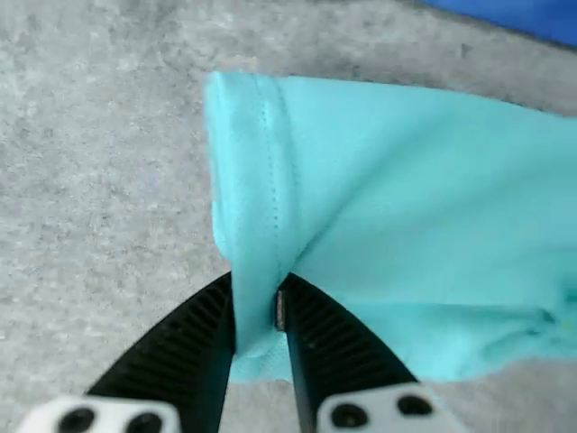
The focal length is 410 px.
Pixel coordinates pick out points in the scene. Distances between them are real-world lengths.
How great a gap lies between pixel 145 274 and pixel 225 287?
0.356 feet

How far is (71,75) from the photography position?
0.18 m

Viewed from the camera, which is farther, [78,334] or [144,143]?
[78,334]

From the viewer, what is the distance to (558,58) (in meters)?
0.17

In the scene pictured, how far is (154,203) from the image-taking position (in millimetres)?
199

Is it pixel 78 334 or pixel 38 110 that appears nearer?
pixel 38 110

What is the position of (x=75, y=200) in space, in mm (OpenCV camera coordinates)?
(-98, -6, 200)

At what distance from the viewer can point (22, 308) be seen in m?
0.22

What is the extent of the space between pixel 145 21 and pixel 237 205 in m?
0.10

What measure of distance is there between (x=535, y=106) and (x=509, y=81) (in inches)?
0.65

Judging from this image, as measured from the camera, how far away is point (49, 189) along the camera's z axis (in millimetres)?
198

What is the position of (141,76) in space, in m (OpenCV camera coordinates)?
(-0.058, -0.058, 0.177)

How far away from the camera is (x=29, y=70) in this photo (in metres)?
0.18

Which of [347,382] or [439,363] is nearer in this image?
[347,382]

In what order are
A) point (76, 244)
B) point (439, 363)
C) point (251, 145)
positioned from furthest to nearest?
point (76, 244)
point (439, 363)
point (251, 145)

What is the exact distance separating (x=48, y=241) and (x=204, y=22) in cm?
13.2

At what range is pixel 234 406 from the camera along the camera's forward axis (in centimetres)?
24.4

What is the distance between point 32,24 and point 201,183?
0.312ft

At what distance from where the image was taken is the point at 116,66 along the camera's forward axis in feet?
0.58

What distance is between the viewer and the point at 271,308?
0.13m

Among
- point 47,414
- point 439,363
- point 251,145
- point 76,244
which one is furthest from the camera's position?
point 76,244

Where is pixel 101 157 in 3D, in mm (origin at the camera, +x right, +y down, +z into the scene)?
(-82, -25, 191)

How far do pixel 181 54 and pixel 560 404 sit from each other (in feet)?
0.91
